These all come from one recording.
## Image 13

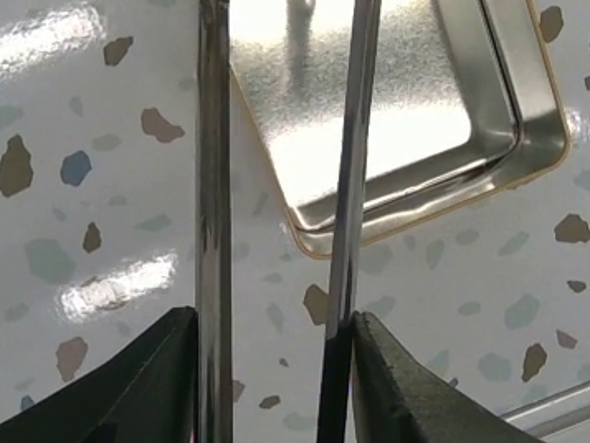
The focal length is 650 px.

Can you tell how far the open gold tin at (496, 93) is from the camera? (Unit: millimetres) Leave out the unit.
289

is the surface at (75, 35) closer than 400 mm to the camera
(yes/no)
Yes.

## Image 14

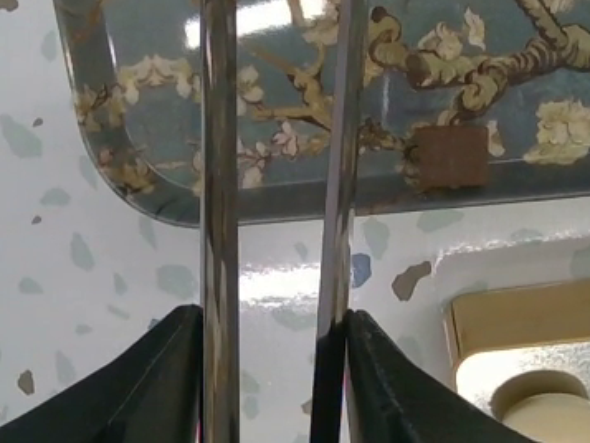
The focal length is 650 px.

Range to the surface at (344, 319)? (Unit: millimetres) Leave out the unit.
136

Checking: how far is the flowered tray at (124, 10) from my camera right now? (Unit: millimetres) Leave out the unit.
245

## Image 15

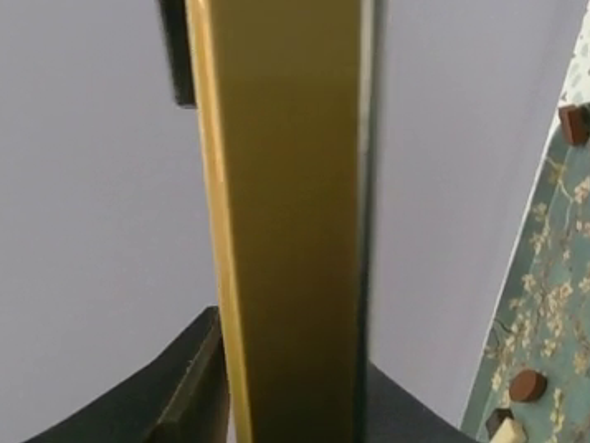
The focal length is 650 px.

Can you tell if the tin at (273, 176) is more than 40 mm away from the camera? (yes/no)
Yes.

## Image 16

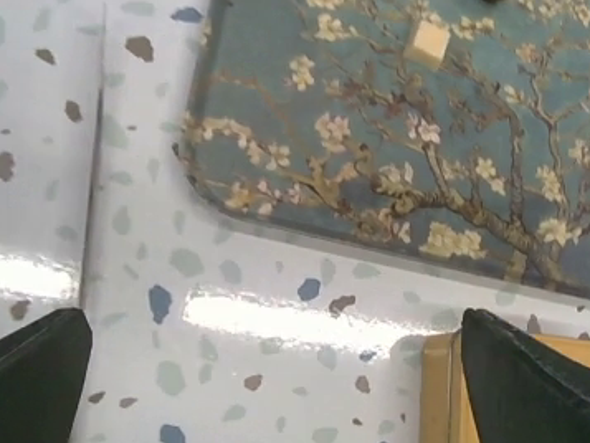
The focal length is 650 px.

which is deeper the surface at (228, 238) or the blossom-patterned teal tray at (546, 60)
blossom-patterned teal tray at (546, 60)

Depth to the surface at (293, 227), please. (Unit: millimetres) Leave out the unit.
390

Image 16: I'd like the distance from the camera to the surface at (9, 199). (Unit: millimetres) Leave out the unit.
360

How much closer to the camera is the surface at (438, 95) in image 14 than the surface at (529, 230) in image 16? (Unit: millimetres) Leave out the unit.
203

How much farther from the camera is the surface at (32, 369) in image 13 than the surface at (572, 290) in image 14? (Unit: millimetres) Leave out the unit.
57

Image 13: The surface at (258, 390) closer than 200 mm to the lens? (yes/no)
No.

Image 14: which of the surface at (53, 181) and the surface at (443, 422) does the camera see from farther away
surface at (53, 181)

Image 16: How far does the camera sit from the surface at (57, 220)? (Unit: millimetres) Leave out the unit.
364

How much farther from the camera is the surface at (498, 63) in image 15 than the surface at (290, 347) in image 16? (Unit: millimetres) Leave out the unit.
295

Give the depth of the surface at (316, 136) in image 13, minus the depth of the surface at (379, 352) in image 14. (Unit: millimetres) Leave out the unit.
174

